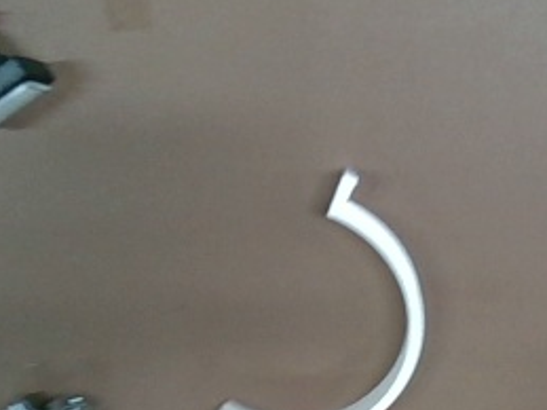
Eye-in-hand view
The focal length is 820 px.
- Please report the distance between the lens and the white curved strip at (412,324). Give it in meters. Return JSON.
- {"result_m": 0.490}
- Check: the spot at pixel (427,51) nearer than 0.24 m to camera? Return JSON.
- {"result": false}
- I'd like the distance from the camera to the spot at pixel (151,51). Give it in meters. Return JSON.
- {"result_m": 0.487}
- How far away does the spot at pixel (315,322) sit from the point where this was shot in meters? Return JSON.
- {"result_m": 0.508}
